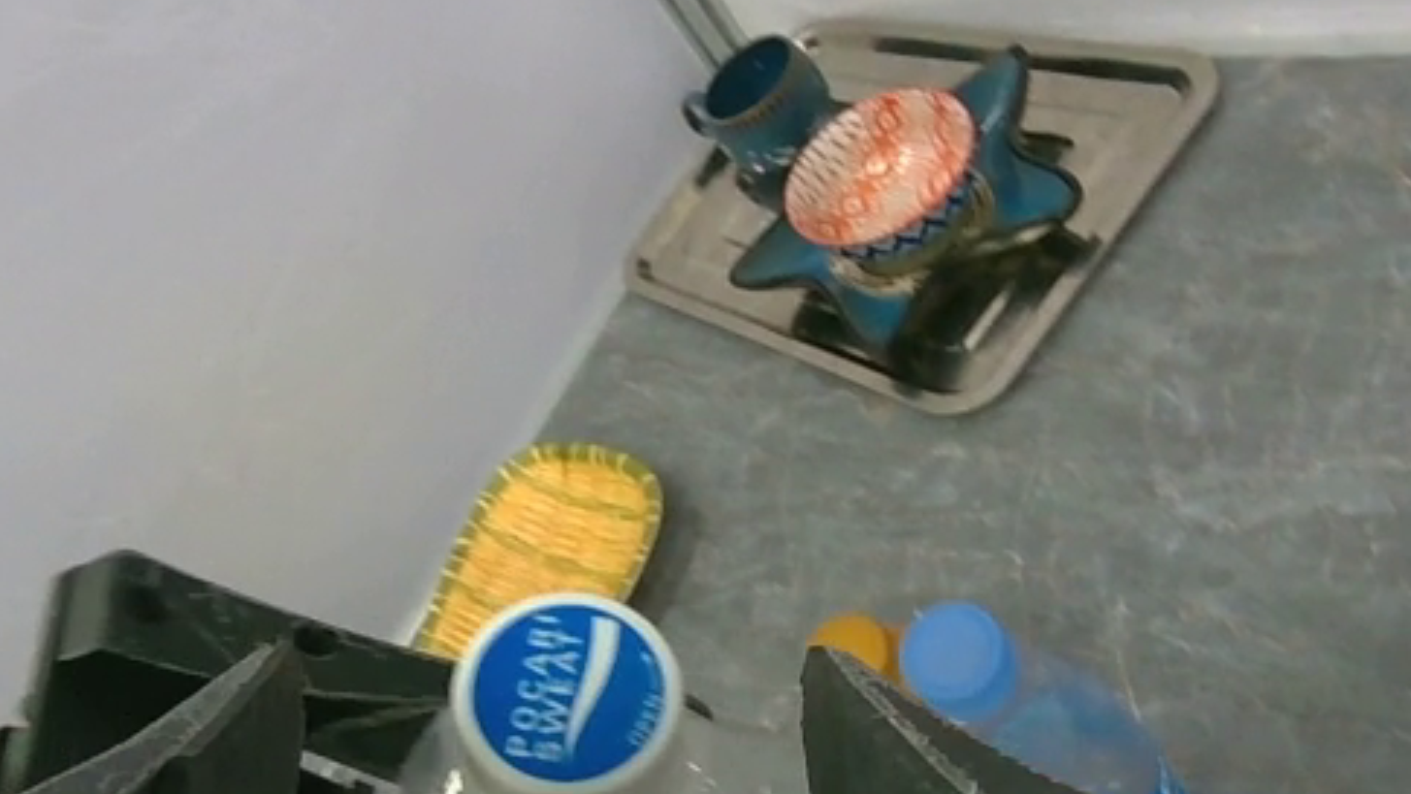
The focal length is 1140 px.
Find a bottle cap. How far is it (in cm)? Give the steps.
Pixel: (568, 684)
Opposite edges: (458, 728), (673, 728)
Span in the image = 673 - 458 = 215 px
Real span ≈ 2.7 cm
Depth = focal length × real span / span in the image = 1140 × 2.7 / 215 = 14.3 cm
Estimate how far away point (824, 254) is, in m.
0.705
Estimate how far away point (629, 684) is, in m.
0.145
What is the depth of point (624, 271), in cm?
88.1
